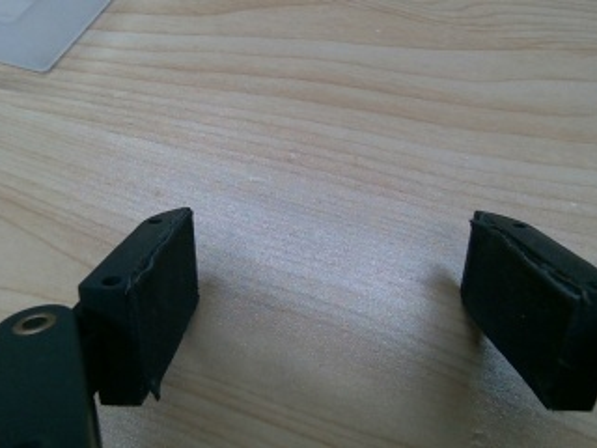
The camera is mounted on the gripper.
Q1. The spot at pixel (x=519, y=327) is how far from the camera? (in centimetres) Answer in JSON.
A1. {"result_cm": 7.3}

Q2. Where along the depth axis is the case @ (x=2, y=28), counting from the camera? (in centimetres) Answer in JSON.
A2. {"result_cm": 15.3}

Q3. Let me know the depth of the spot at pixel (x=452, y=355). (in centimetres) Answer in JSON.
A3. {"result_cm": 9.8}

